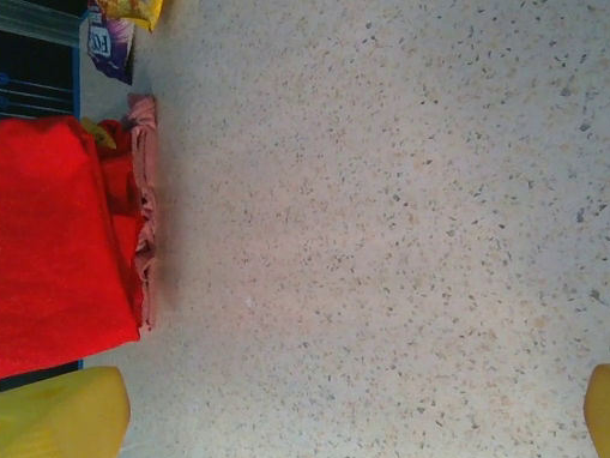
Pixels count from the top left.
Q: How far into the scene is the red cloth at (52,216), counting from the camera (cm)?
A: It's 41.1 cm away.
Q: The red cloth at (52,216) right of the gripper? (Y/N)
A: N
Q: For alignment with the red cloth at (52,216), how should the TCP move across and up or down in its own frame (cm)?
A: Move 26.5 cm left and 11.0 cm down.
